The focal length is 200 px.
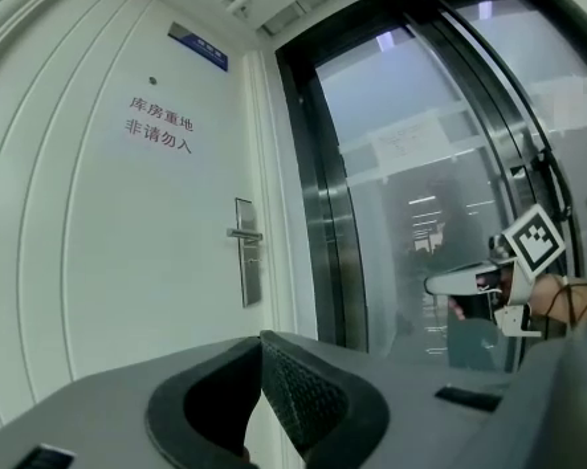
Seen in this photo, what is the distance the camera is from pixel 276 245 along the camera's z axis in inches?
26.42

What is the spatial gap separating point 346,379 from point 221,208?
0.552 metres

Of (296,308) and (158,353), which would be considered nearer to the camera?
(158,353)

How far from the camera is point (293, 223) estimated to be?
2.689 feet

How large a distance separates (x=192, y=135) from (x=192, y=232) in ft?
0.963

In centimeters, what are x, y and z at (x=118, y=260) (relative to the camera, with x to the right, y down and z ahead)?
(-33.0, 4.9, 29.0)

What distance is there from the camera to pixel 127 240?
1.027 ft

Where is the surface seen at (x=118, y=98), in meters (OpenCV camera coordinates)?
(-0.403, -0.339, 0.313)

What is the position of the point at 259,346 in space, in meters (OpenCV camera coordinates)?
(-0.017, 0.059, 0.095)

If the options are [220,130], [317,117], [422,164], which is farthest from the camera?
[317,117]

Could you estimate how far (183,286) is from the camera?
402 millimetres

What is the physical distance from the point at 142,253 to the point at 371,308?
2.962 ft

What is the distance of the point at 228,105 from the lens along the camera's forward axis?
25.97 inches

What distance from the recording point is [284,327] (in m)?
0.624

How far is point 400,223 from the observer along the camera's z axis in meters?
0.846

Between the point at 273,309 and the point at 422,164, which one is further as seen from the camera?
the point at 422,164

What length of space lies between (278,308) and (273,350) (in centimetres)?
56.8

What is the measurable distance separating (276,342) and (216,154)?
61.1cm

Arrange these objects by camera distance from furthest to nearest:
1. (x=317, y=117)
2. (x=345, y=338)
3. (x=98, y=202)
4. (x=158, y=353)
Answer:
(x=317, y=117) > (x=345, y=338) > (x=158, y=353) > (x=98, y=202)

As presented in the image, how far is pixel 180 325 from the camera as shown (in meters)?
0.375

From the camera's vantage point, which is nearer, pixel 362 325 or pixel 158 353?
pixel 158 353

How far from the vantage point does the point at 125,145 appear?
0.328 meters

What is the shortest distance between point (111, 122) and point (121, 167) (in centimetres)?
11.9
